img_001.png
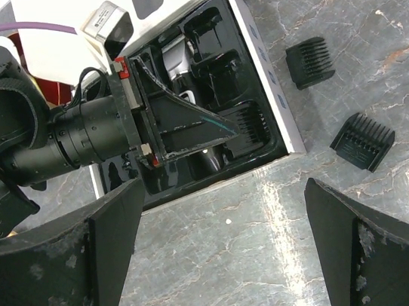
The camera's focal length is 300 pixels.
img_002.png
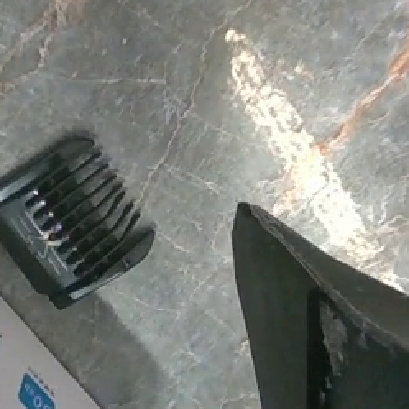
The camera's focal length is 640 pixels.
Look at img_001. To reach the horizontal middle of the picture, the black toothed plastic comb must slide left.
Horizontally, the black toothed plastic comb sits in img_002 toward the left.
